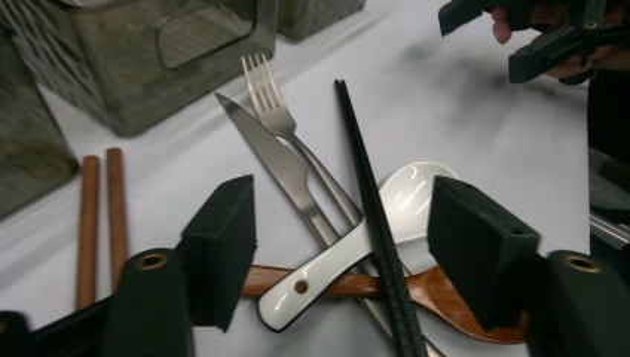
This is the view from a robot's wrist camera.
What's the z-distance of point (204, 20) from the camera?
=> 11.9 inches
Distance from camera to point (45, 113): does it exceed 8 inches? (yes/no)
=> no
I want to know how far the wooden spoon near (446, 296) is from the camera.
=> 5.9 inches
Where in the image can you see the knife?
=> (268, 149)
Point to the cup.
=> no cup visible
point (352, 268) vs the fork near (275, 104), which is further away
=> the fork near (275, 104)
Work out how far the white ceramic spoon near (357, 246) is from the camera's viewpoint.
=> 6.3 inches
